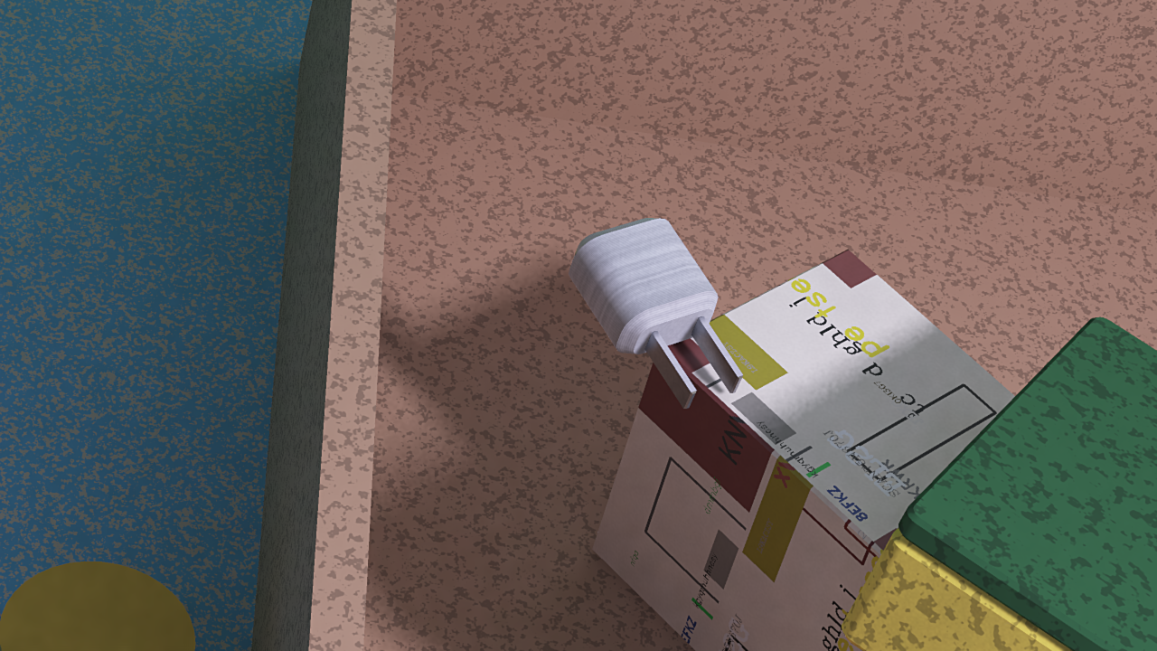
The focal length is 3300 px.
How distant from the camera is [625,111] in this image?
36.02 inches

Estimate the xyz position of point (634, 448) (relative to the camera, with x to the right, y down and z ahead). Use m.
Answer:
(0.013, 0.029, 0.777)

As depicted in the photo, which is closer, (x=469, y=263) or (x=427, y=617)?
(x=427, y=617)

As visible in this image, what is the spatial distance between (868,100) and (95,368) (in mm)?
233

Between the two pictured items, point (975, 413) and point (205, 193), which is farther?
point (205, 193)

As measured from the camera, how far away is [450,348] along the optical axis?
845 mm

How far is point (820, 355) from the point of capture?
30.11 inches

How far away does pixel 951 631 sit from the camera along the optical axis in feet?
2.151

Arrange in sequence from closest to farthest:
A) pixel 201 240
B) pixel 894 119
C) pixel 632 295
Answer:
pixel 632 295
pixel 201 240
pixel 894 119

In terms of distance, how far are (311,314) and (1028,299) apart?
0.825ft

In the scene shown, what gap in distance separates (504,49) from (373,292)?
0.226m

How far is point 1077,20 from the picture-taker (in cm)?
89.3

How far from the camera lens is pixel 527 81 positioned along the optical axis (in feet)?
2.976

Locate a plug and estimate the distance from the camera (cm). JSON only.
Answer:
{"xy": [652, 298], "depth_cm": 74.3}

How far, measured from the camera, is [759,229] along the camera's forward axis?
0.902 m

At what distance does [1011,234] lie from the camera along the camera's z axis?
923 mm

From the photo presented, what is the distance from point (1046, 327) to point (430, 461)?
0.612 ft

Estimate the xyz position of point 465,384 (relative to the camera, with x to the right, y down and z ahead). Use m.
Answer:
(-0.029, 0.015, 0.837)
